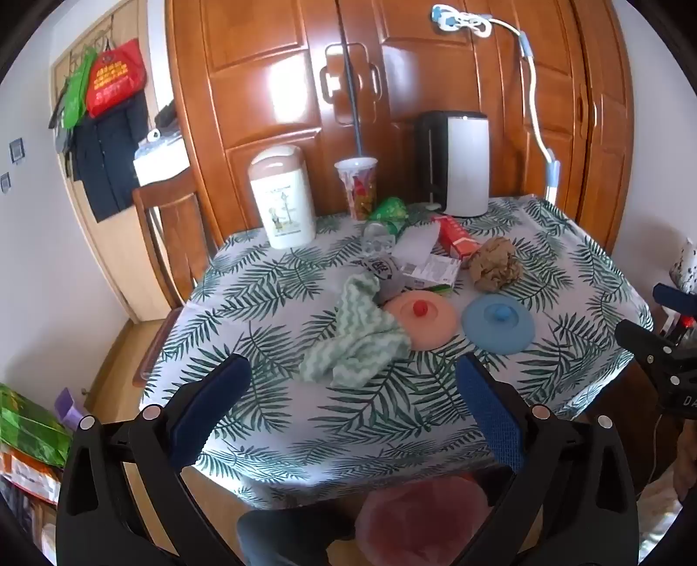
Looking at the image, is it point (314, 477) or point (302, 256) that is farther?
point (302, 256)

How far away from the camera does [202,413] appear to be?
0.07 meters

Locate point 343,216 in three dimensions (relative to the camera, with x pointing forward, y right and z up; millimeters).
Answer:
(603, -4, 157)

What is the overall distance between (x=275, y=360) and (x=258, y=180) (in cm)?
31.2

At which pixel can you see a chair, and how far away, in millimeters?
(174,235), 838 millimeters

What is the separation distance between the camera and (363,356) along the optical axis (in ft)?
0.85

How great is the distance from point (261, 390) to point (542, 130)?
889 mm

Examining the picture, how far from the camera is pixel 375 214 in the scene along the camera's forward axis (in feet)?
1.71

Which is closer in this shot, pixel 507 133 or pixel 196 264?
pixel 507 133

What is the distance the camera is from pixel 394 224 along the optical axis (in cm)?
44.6

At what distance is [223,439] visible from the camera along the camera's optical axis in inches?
10.41

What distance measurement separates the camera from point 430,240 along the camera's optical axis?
403mm

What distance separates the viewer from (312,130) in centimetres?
51.9

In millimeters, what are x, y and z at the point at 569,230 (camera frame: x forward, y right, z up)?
(409, 470, 114)

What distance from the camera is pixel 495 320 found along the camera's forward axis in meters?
0.28

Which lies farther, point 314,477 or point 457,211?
point 457,211

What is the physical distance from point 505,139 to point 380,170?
36.2 centimetres

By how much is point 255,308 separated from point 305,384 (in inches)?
6.48
